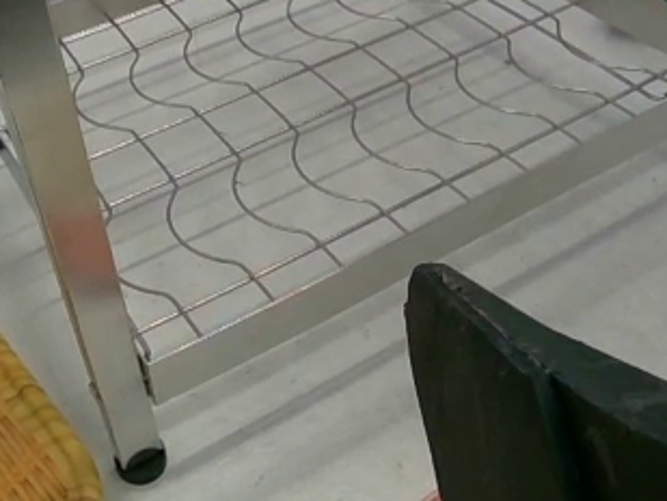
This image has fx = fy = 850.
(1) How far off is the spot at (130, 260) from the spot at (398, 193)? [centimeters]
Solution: approximately 16.0 cm
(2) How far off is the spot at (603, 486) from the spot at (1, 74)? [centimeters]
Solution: approximately 19.2 cm
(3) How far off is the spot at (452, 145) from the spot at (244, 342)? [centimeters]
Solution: approximately 22.9 cm
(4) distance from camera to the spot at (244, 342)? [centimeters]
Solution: approximately 36.1 cm
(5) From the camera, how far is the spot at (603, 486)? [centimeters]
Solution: approximately 8.4 cm
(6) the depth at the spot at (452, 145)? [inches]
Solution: approximately 21.0 in
